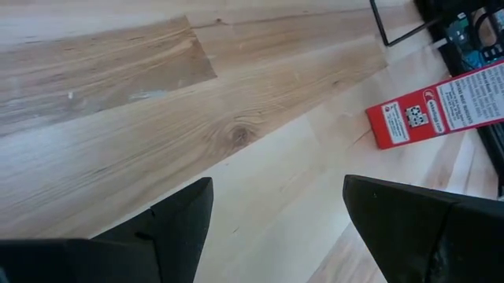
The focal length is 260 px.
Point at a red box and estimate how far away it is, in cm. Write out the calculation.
Pixel: (457, 105)
Edge pixels: (434, 84), (450, 132)
Span in the image = √((450 − 434)² + (132 − 84)²) = 51 px
True span ≈ 4.0 cm
Depth = focal length × true span / span in the image = 260 × 4.0 / 51 = 20.4 cm
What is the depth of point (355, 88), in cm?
25.0
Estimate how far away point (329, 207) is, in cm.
17.9
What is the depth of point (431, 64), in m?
0.452
